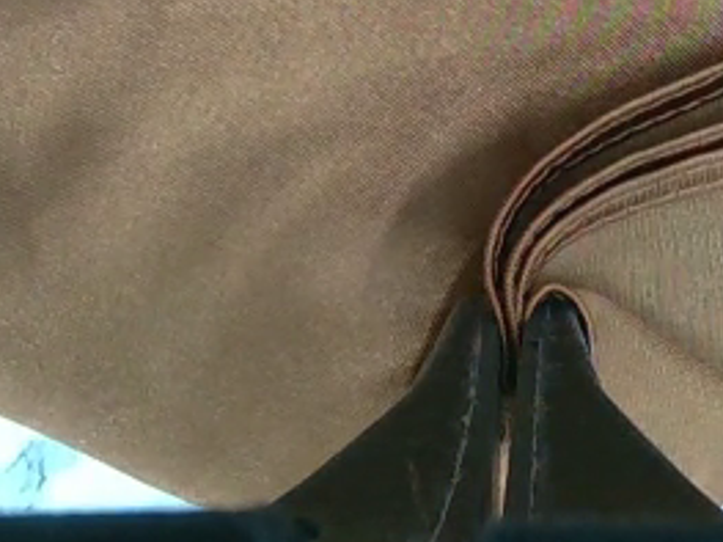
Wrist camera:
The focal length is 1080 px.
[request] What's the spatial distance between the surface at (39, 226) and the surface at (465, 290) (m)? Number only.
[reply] 0.063
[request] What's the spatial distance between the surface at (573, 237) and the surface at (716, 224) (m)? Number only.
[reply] 0.023
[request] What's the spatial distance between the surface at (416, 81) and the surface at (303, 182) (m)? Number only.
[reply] 0.023
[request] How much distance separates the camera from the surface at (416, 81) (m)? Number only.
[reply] 0.157
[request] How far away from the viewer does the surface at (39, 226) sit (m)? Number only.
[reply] 0.163
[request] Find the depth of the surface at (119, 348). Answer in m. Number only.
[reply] 0.174
